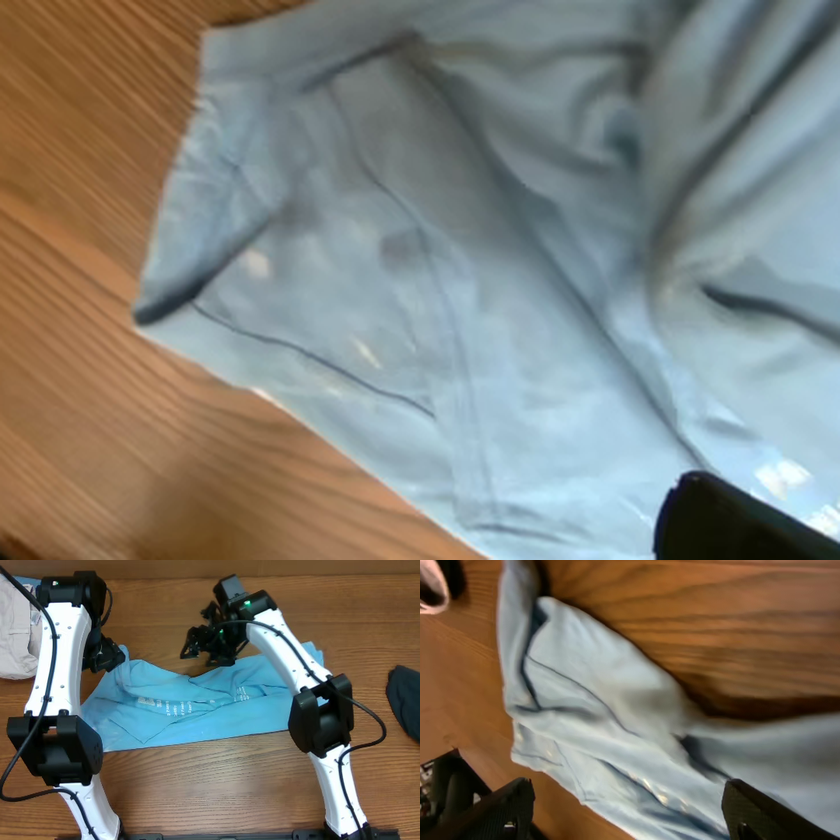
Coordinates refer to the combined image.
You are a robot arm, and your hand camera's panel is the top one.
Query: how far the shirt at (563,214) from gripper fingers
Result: 172 mm
